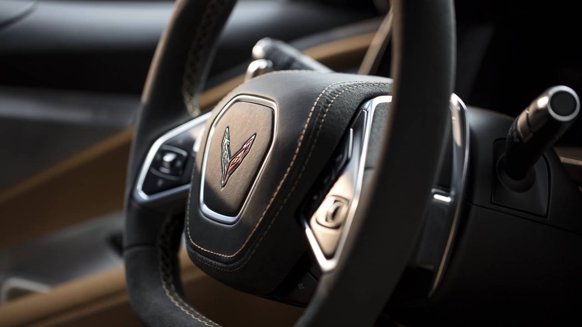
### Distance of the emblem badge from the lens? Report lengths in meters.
0.584

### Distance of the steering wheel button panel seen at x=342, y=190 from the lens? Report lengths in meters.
0.496

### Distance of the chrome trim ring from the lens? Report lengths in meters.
0.627

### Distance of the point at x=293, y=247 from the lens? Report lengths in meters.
0.537

